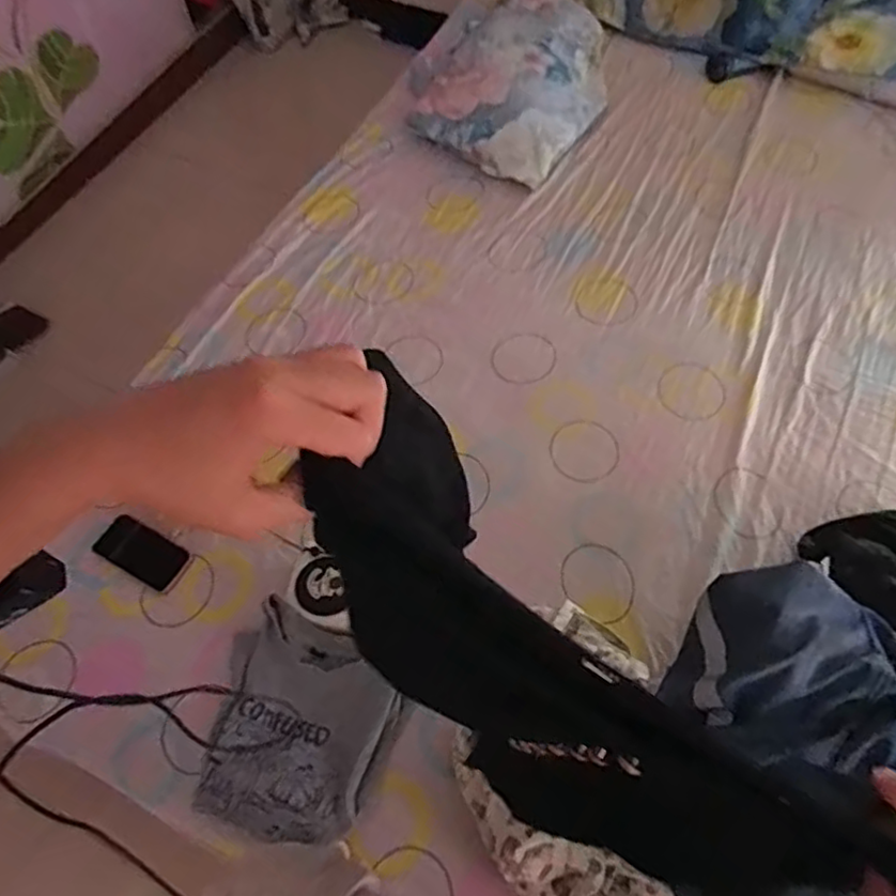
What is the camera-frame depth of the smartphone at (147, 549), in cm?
102.8
